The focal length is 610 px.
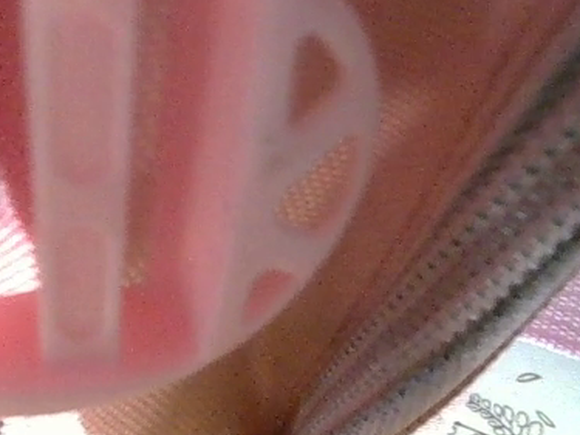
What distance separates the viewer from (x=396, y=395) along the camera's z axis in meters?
0.071

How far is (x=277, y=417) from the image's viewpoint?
0.280ft

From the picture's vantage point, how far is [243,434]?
0.279 ft

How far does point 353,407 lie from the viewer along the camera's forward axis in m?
0.074

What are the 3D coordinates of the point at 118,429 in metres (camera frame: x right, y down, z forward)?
(-0.023, 0.029, 0.081)

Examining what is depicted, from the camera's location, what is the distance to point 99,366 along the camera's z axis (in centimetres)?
6.9

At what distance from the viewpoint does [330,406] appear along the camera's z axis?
0.254 feet

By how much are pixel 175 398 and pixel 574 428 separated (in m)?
0.072

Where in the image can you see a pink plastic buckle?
[104, 140]

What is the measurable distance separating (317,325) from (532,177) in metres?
0.034

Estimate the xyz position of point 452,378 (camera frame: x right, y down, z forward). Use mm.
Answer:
(19, 18, 68)

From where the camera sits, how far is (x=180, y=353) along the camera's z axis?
0.071 m

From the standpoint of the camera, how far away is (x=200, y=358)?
72 mm
